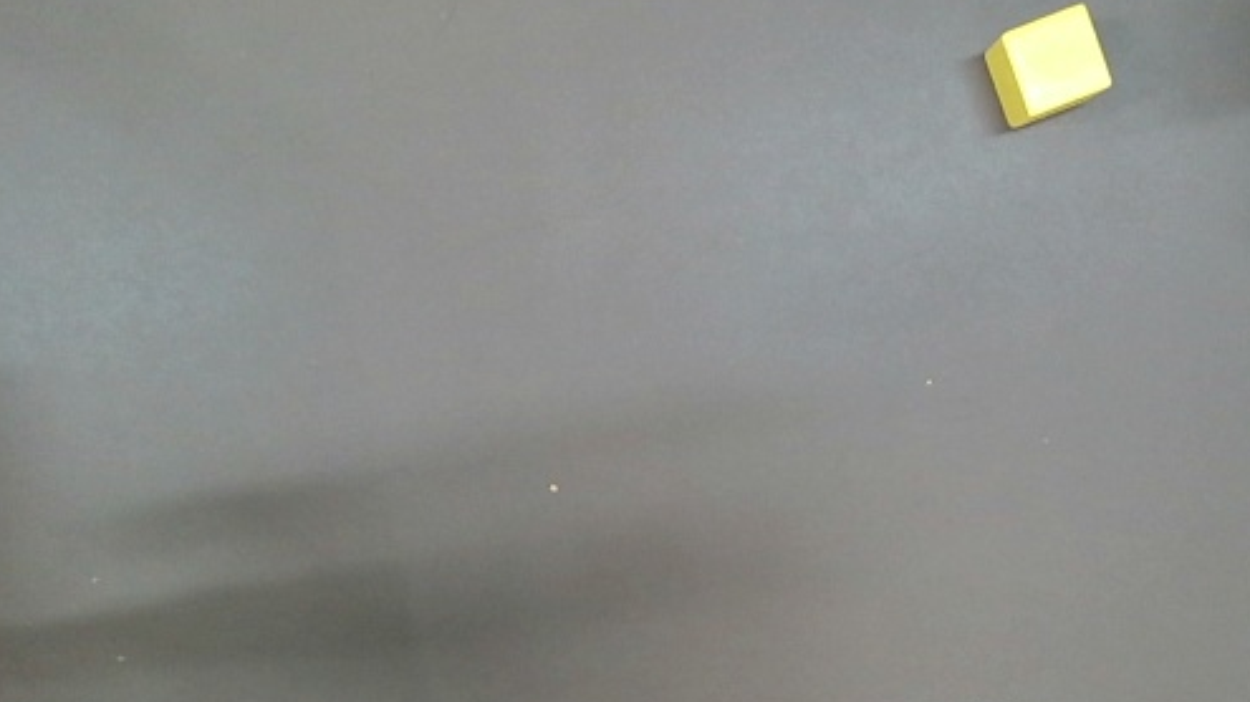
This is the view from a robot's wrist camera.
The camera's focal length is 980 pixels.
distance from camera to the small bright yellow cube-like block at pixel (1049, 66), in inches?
About 21.4 inches.
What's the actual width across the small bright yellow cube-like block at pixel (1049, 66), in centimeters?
About 6.0 centimeters.
